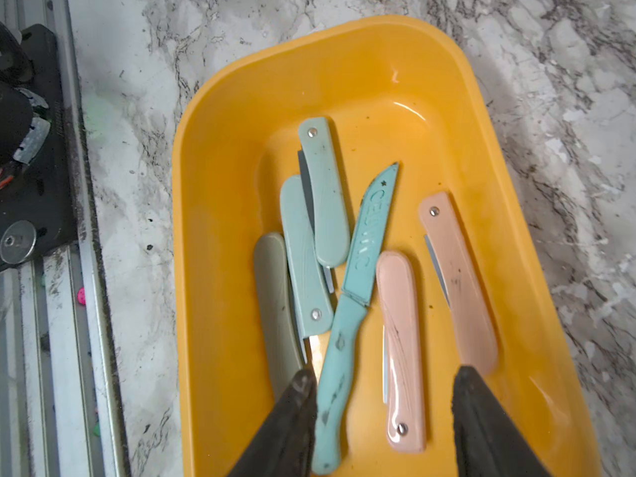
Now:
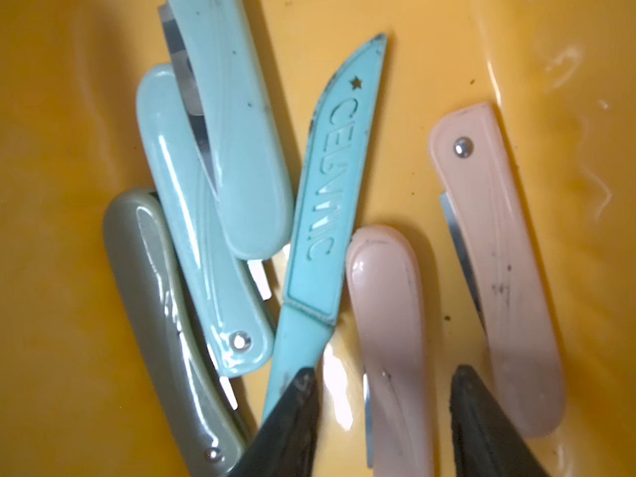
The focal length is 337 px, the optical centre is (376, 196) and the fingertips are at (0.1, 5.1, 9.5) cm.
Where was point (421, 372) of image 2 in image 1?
[415, 329]
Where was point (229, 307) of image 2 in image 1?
[312, 294]
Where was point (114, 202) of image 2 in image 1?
[261, 238]
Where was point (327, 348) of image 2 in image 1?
[364, 320]
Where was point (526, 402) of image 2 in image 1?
[473, 345]
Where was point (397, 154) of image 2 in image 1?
[403, 216]
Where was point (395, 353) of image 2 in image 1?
[400, 317]
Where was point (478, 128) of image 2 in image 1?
[441, 202]
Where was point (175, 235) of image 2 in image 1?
[289, 255]
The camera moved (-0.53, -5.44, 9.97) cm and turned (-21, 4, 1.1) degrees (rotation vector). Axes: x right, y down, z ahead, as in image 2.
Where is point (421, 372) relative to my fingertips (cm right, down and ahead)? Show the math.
Same point in image 1: (415, 329)
Lens distortion: small
Without the rotation = (415, 329) rotated by (21, -4, -1.1) degrees = (390, 198)
Disparity in y = 198 - 372 = -174 px
Pixels from centre = 198 - 196 = 2 px
Depth = (focal length × move down - pixels from centre × move ahead) / disparity = (337 × (-5.44) - 2 × 9.97) / (-174) = (-1833.28 - 19.94) / (-174) = -1853.22 / (-174) = 10.7 cm
Right of the camera ≈ 1.4 cm
Down from the camera ≈ 5.2 cm
Offset = (right, down, depth) - fingertips = (1.4, 5.2, 10.7) - (0.1, 5.1, 9.5) = (1.3, 0.1, 1.2) cm
Between the fingers? maybe
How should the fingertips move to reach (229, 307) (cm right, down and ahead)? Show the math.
Same point in image 1: (312, 294)
Lens distortion: small
Without the rotation = (312, 294) rotated by (21, -4, -1.1) degrees = (291, 170)
Disparity in y = 170 - 307 = -137 px
Pixels from centre = 170 - 196 = -26 px
Depth = (focal length × move down - pixels from centre × move ahead) / disparity = (337 × (-5.44) - (-26) × 9.97) / (-137) = (-1833.28 - (-259.22)) / (-137) = -1574.06 / (-137) = 11.5 cm
Right of the camera ≈ -5.0 cm
Down from the camera ≈ 3.5 cm
Offset = (right, down, depth) - fingertips = (-5.0, 3.5, 11.5) - (0.1, 5.1, 9.5) = (-5.1, -1.6, 2.0) cm
Between the fingers? no
